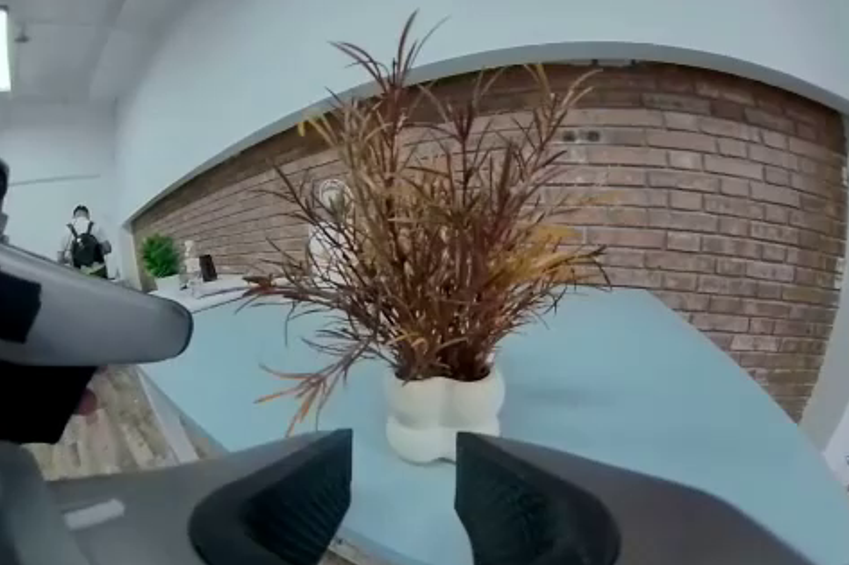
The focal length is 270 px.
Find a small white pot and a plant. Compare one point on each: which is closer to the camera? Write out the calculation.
Small white pot: pixel (428, 411), depth ~ 17.4 cm
Plant: pixel (428, 309), depth ~ 13.9 cm
Comparison: 13.9 < 17.4
Answer: plant
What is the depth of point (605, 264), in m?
0.661
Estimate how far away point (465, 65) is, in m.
0.610
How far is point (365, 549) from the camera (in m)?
0.140
